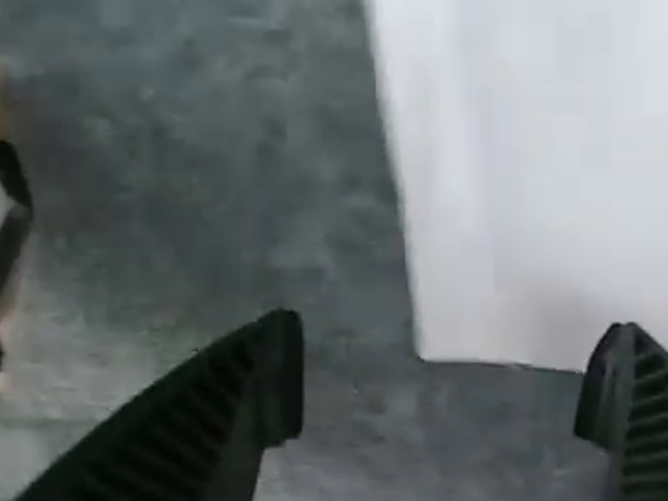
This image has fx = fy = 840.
- How far from the camera would you say the surface at (389, 407) is in centimeters? No need to be exact. Just the number.
= 18
- How far from the camera would you say the surface at (470, 109) is in centimeters? No need to be exact. Just the number.
= 14
- How far from the camera would you say the surface at (406, 19) is in centimeters? No need to be exact. Just the number.
= 14
